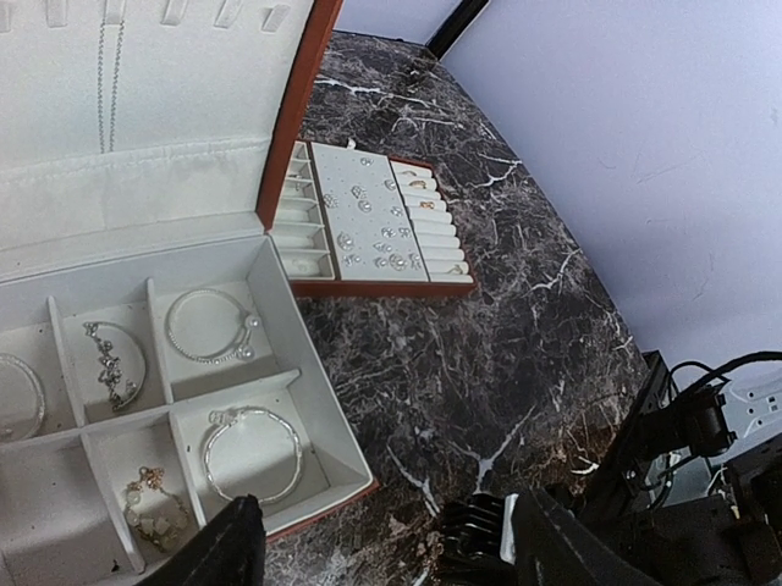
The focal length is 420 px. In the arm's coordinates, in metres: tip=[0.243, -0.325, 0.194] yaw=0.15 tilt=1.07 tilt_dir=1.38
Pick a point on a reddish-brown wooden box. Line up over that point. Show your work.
Reddish-brown wooden box: at (297, 111)
Spot straight below the gripper: (236, 516)
Error right in the image ≈ -0.030 m (measured in the arm's xy plane; from this camera angle, the point appears right of the landing spot)
Error up in the image ≈ 0.198 m
Image right, in the arm's axes = (cos(yaw), sin(yaw)) = (cos(0.15), sin(0.15)) = (0.989, 0.149)
Image up, in the arm's axes = (-sin(yaw), cos(yaw)) = (-0.149, 0.989)
Move = error right × image right + error up × image up = -0.030 × (0.989, 0.149) + 0.198 × (-0.149, 0.989) = (-0.059, 0.191) m
New position = tip + move = (0.243, -0.325) + (-0.059, 0.191) = (0.184, -0.134) m
Length of the move = √((-0.059)² + 0.191²) = 0.200 m
Lined up before moving (within 0.02 m)? 0.200 ≥ 0.02, so no
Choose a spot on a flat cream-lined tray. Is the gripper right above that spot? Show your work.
Flat cream-lined tray: at (374, 286)
Spot straight below the gripper: (236, 516)
Error right in the image ≈ 0.087 m
Error up in the image ≈ 0.185 m
Image right, in the arm's axes = (cos(yaw), sin(yaw)) = (cos(0.15), sin(0.15)) = (0.989, 0.149)
Image up, in the arm's axes = (-sin(yaw), cos(yaw)) = (-0.149, 0.989)
Move = error right × image right + error up × image up = 0.087 × (0.989, 0.149) + 0.185 × (-0.149, 0.989) = (0.058, 0.196) m
New position = tip + move = (0.243, -0.325) + (0.058, 0.196) = (0.301, -0.129) m
Length of the move = √(0.058² + 0.196²) = 0.204 m
Lined up (within 0.02 m)? 0.204 ≥ 0.02, so no
